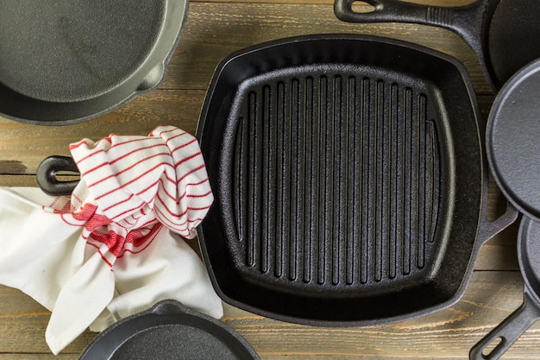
The grill pan handle near <52, 173> width (centimetres)? Use a full sentence. The grill pan handle near <52, 173> is roughly 3.6 cm across.
At what distance from the camera does the grill pan handle near <52, 173> appear (centimetres)? Use a full sentence. The grill pan handle near <52, 173> lies at roughly 74.2 cm from the camera.
